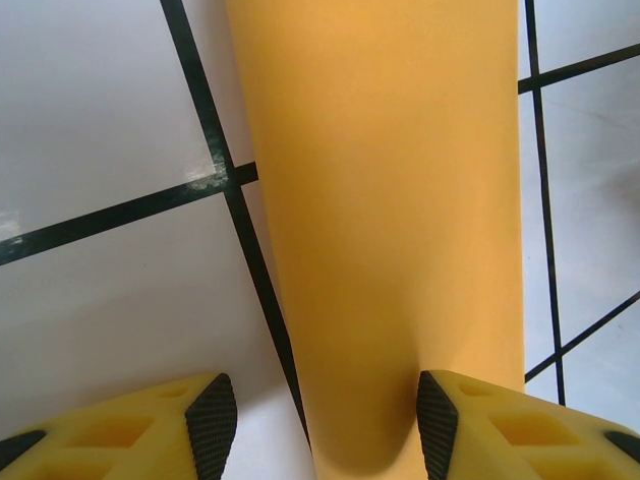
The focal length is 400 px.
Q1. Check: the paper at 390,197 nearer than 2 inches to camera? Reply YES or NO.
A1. NO

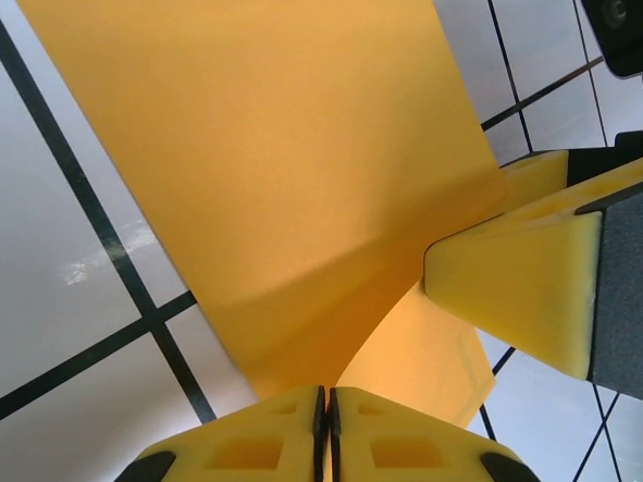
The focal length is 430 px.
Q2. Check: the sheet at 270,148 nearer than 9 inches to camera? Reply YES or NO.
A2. YES

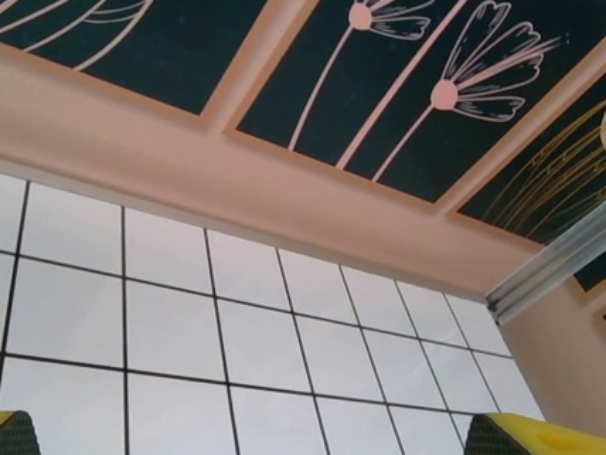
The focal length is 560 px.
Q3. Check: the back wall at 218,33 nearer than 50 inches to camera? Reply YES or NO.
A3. YES

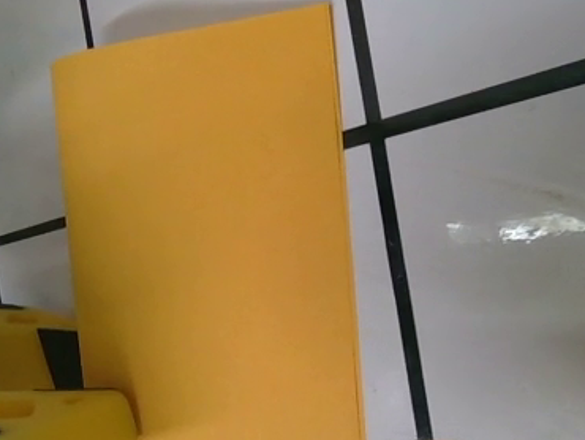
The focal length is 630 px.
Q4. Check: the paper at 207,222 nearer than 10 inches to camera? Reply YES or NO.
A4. YES

